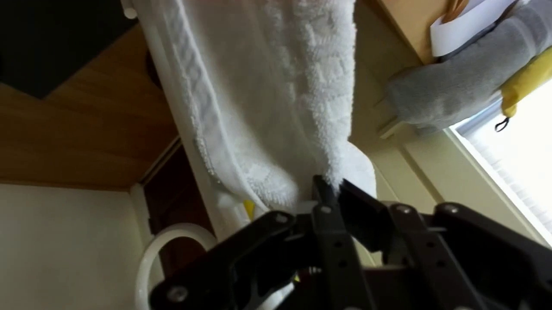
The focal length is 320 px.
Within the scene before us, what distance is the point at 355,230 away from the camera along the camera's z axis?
0.14m

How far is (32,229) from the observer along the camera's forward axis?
151.6 cm

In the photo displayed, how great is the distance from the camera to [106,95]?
4.451 feet

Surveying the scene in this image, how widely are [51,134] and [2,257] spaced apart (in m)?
0.57

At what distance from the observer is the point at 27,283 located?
4.467ft

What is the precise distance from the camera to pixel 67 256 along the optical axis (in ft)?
5.01

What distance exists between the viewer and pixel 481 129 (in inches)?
31.69

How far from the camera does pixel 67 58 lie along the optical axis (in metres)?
1.19

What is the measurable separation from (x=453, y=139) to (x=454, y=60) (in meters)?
0.27

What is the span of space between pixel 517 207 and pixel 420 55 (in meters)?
0.43

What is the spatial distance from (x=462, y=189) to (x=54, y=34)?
1.37 metres

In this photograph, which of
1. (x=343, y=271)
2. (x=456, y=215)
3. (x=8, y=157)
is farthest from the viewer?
(x=8, y=157)

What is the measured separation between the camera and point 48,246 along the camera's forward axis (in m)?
1.51

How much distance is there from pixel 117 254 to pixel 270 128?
182.4 cm

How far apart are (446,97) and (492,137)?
268mm

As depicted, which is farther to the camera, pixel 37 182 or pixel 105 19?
pixel 37 182

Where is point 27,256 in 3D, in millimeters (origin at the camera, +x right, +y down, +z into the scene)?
(-1130, 451, 1433)

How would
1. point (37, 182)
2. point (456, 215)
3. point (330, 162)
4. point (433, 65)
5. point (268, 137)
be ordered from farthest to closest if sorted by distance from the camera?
point (37, 182) → point (433, 65) → point (268, 137) → point (330, 162) → point (456, 215)

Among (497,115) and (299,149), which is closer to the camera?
(299,149)

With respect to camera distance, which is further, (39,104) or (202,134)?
(39,104)

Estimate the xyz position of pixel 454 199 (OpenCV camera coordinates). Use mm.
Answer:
(441, 106, 790)

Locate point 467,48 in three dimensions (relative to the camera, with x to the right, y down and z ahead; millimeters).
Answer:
(352, -202, 589)

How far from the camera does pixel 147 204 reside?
1.89 meters
